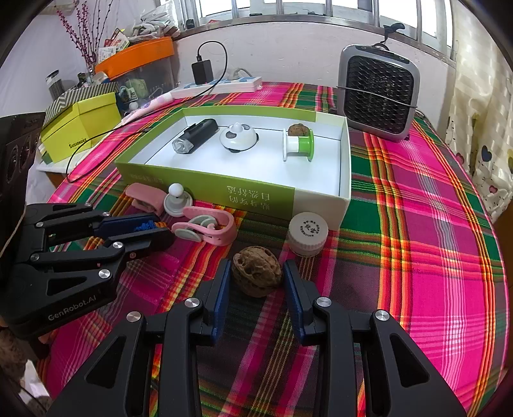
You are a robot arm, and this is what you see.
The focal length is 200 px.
Prompt: Does the part of the plaid cloth located at (414, 249) fall inside the right half of the frame?
Response: yes

Prompt: If the robot was trying to centre the plaid cloth located at (414, 249), did its aim overshoot to the left?
Response: yes

Prompt: Would the white round gadget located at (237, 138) need a longer hook than the walnut-like ball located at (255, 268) to pull it in to the camera?
Response: yes

